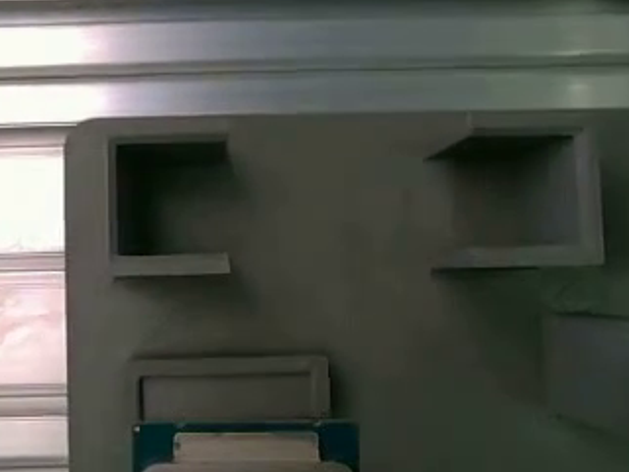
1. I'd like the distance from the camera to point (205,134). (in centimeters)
19.4 cm
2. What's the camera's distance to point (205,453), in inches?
6.0 in
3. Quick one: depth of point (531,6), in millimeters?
255 mm
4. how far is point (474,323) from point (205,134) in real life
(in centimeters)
10.1 cm
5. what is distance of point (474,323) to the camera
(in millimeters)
240 mm
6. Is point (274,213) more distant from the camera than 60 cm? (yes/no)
no
